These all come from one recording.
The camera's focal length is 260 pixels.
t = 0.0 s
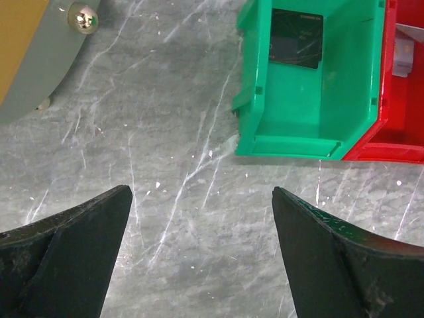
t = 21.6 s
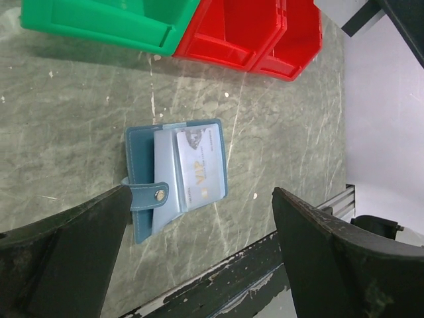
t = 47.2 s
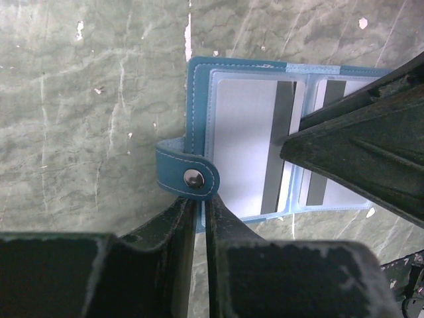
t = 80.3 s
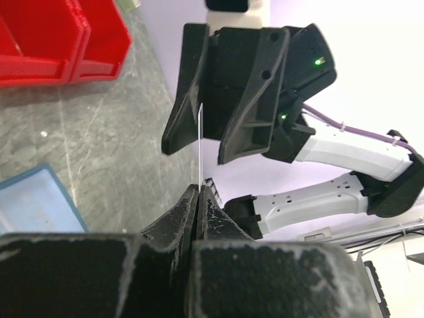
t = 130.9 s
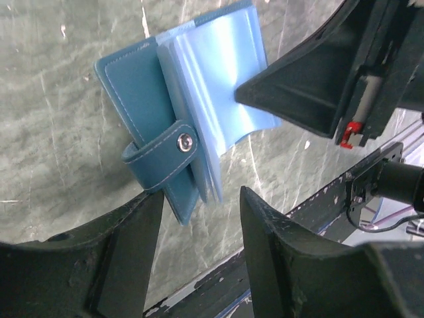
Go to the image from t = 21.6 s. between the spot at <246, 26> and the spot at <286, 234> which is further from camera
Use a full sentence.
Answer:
Checking the spot at <246, 26> against the spot at <286, 234>, the farther from the camera turns out to be the spot at <246, 26>.
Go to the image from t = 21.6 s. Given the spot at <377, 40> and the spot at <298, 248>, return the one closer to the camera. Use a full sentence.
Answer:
Out of the spot at <377, 40> and the spot at <298, 248>, closest to the camera is the spot at <298, 248>.
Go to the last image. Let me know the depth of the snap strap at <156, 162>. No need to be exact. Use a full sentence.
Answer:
From where the picture was taken, the snap strap at <156, 162> is about 5 in away.
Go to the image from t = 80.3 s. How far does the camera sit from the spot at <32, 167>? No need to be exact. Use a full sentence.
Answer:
The estimated depth of the spot at <32, 167> from the camera is 10 in.
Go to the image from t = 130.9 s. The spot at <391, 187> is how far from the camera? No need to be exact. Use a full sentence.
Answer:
Measured from the camera, the spot at <391, 187> is 16 in away.
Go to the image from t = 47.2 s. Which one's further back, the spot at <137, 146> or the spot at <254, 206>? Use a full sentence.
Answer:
As for the spot at <137, 146> and the spot at <254, 206>, the farther away is the spot at <254, 206>.
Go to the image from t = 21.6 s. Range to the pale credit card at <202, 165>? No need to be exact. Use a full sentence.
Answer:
The camera is separated from the pale credit card at <202, 165> by 12 in.
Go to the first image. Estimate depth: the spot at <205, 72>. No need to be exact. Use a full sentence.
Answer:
The distance between the lens and the spot at <205, 72> is 11 in.
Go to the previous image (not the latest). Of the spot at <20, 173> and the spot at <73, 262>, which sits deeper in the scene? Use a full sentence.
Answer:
Depth comparison of the spot at <20, 173> and the spot at <73, 262>: the farther is the spot at <20, 173>.
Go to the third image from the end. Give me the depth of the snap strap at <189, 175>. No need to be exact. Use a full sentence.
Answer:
Along the camera's viewing axis, the snap strap at <189, 175> is 5 in out.
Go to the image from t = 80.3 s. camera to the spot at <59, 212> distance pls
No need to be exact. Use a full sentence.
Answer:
The spot at <59, 212> appears at a camera distance of 10 in.
